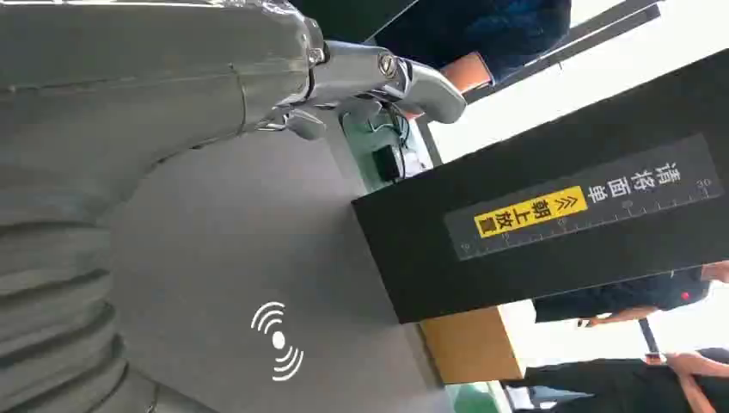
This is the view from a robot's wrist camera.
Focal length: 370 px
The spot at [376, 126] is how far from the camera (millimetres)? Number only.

638

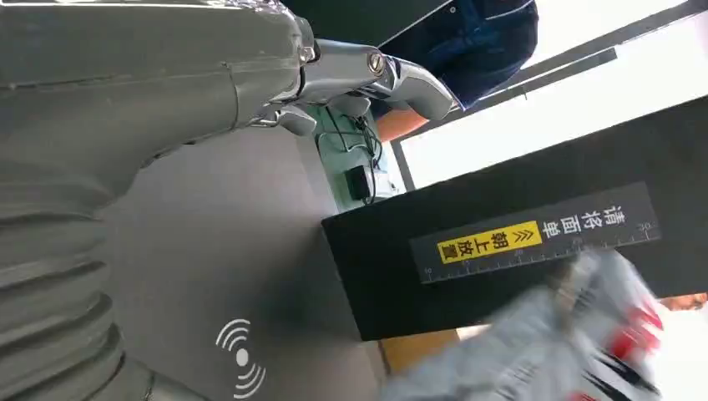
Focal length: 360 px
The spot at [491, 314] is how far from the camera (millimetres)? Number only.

349

